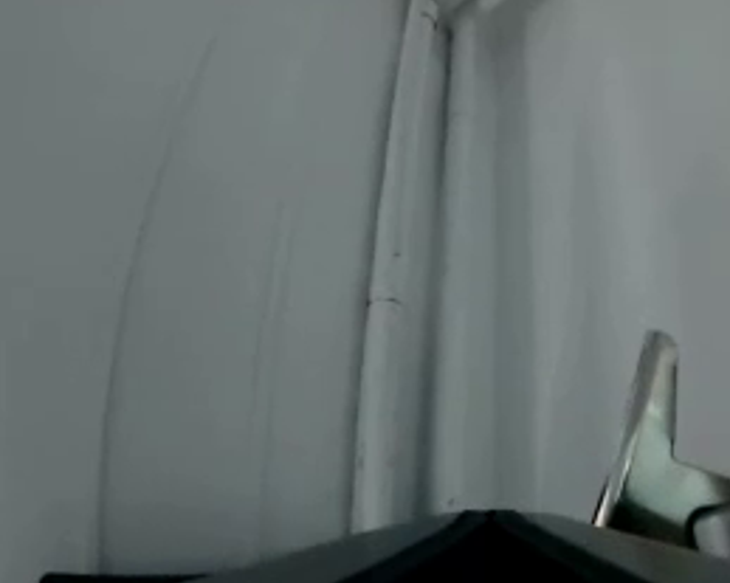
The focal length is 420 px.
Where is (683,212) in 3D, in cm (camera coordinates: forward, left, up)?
(89.0, -80.9, 22.1)

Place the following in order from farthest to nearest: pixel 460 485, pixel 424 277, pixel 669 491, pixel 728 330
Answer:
pixel 424 277, pixel 460 485, pixel 728 330, pixel 669 491

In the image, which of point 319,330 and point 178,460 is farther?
point 319,330

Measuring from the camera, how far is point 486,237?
4.531ft

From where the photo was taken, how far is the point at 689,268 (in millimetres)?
848

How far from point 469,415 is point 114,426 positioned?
0.87 m

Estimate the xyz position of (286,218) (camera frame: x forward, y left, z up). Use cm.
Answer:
(102.2, 18.7, 17.1)

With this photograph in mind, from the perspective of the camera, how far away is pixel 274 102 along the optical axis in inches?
41.85

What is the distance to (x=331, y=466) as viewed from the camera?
946 millimetres

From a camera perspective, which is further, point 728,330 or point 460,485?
point 460,485

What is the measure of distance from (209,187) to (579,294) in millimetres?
980

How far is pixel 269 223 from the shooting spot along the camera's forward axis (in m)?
1.00

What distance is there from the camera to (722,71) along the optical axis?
0.86 m

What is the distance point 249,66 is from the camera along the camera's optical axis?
3.422 feet

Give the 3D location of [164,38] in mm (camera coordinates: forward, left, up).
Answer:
(931, 493, 585)

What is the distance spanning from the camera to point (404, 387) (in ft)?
3.52

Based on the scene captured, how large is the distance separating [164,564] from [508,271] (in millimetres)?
1199

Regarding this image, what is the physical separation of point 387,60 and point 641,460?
4.668 feet

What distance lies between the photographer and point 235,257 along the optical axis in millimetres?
941

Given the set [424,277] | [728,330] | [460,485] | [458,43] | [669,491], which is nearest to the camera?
[669,491]

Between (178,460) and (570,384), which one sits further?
(570,384)

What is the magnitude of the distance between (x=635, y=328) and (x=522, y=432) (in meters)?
0.45

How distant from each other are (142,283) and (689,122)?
1401mm
